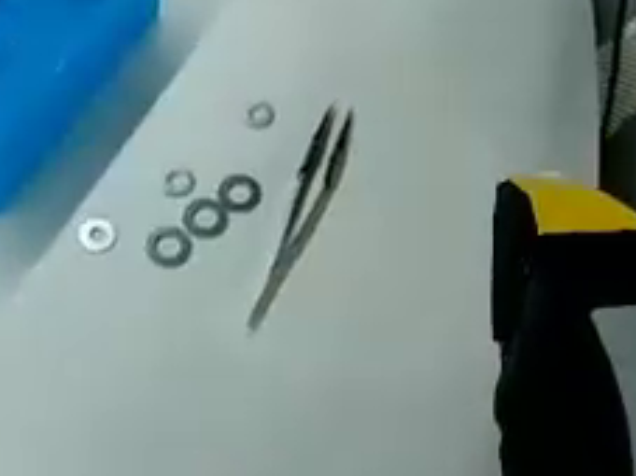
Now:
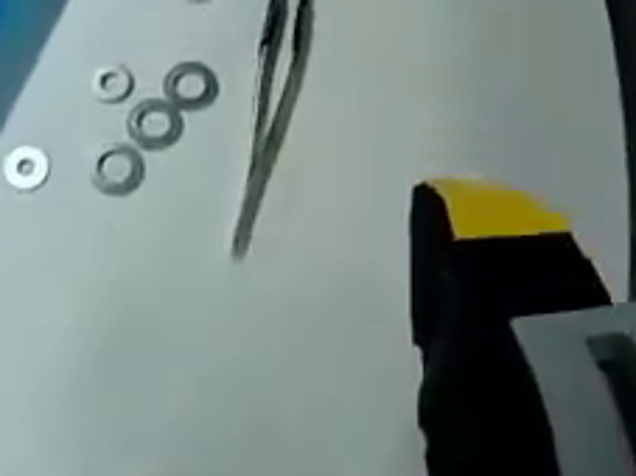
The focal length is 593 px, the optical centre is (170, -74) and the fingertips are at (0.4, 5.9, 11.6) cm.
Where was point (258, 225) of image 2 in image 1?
[272, 309]
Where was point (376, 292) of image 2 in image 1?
[356, 376]
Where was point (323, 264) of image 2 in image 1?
[318, 348]
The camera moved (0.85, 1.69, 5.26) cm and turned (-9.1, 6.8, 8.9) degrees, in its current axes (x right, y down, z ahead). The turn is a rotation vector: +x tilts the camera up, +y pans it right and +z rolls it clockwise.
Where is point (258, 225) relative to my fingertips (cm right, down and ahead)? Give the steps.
Match in image 1: (272, 309)
Lens distortion: too large to triangulate
Depth by eye ≈ 17.2 cm
Right of the camera ≈ 2.8 cm
Down from the camera ≈ 9.6 cm
From the fingertips = (right, down, depth) − fingertips = (2.8, 9.6, 17.2) − (0.4, 5.9, 11.6) = (2.4, 3.7, 5.6) cm
Between the fingers? no
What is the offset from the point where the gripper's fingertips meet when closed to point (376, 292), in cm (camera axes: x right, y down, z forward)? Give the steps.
Match in image 1: (356, 376)
Lens distortion: too large to triangulate
Depth by eye ≈ 15.2 cm
Right of the camera ≈ 6.5 cm
Down from the camera ≈ 11.5 cm
From the fingertips = (right, down, depth) − fingertips = (6.5, 11.5, 15.2) − (0.4, 5.9, 11.6) = (6.1, 5.6, 3.6) cm
Between the fingers? no
